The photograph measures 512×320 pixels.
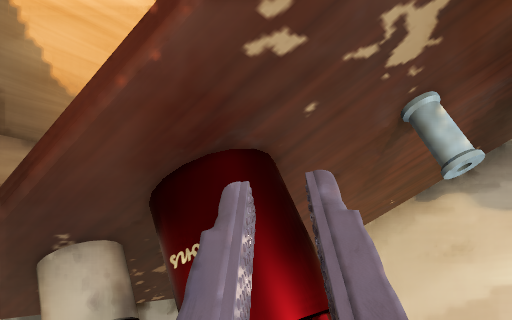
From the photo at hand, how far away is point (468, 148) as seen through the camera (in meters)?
0.281

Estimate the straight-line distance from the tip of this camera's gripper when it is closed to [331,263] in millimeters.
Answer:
66

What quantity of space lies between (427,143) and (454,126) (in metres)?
0.022

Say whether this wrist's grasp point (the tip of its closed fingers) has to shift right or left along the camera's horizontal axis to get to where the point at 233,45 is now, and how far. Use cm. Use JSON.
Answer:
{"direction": "left", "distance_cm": 2.1}

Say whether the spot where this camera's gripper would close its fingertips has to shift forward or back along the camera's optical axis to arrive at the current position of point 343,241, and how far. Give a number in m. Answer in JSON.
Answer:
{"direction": "back", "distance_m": 0.057}

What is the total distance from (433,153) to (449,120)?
2.7 centimetres

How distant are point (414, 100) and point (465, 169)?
0.207ft

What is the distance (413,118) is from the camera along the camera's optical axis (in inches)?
12.07

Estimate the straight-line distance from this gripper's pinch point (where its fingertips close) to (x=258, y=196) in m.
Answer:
0.085

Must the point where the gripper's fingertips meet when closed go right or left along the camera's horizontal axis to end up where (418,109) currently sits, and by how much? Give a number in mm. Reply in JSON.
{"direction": "right", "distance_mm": 114}

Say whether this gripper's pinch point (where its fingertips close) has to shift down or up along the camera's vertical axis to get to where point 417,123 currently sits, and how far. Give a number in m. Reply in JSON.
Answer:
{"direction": "up", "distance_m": 0.042}

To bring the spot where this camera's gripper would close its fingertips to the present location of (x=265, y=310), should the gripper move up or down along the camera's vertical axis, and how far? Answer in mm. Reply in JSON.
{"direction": "down", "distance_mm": 66}

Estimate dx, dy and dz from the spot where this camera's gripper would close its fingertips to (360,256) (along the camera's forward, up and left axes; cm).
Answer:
(-6.4, -1.1, -1.7)

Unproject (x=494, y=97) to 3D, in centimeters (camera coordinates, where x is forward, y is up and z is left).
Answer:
(36.0, 5.7, -21.6)

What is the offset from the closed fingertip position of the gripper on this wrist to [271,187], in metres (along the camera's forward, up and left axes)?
(0.095, -0.004, 0.000)

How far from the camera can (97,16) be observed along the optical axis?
35.7 centimetres

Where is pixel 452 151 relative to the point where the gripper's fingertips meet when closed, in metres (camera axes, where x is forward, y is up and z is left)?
(0.116, 0.020, -0.130)

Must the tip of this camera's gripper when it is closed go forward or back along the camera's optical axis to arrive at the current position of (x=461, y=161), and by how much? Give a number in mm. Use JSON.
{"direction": "forward", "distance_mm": 108}

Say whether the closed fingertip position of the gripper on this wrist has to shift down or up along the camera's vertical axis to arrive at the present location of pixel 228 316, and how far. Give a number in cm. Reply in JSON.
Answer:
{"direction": "down", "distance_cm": 2.2}

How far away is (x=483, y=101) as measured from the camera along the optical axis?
0.358 meters
